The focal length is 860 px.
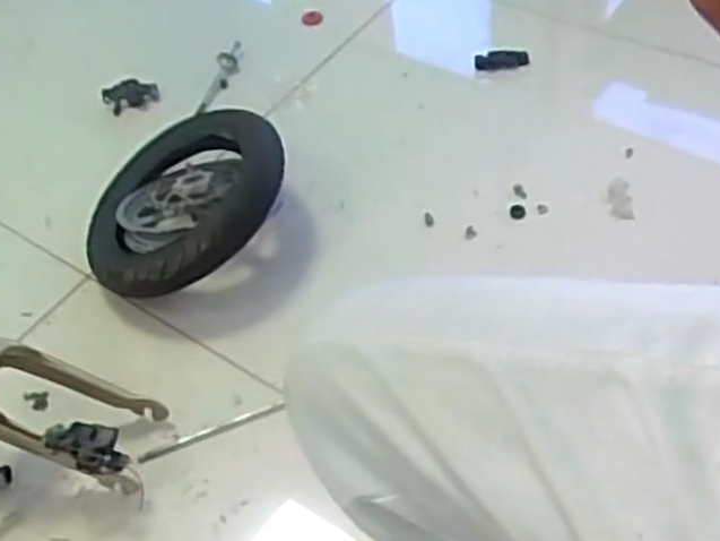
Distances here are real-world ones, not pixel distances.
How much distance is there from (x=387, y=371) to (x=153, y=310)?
0.71 meters

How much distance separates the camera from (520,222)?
1136mm

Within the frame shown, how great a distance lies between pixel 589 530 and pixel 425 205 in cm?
81.3

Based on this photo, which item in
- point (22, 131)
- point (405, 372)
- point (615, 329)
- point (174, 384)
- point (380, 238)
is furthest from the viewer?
point (22, 131)

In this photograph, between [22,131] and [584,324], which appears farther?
[22,131]

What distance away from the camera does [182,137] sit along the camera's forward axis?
3.870ft

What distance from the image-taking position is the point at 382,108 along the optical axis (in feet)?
4.21

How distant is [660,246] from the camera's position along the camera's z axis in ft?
3.67

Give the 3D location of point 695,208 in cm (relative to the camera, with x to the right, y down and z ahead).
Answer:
(43.1, -7.9, 111.0)

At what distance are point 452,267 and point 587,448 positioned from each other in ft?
2.51

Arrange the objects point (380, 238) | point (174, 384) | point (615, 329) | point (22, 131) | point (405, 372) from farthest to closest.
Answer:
point (22, 131) > point (380, 238) > point (174, 384) > point (405, 372) > point (615, 329)

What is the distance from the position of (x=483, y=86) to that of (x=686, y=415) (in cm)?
96.9

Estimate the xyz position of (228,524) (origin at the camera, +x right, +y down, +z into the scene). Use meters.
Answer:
(-0.138, 0.268, 0.914)

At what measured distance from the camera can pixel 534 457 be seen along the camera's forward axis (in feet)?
1.31

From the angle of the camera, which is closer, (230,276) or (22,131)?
(230,276)

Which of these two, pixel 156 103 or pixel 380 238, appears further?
pixel 156 103

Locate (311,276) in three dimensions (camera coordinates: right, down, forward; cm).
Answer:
(-6.3, 0.8, 112.7)

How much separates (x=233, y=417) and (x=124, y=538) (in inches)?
6.79

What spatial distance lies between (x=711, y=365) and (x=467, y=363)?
11.4cm

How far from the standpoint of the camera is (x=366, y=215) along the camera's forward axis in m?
1.17

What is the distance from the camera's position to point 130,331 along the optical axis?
1076mm

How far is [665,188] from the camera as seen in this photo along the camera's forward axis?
1.14 m

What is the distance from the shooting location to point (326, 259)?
1.14 m
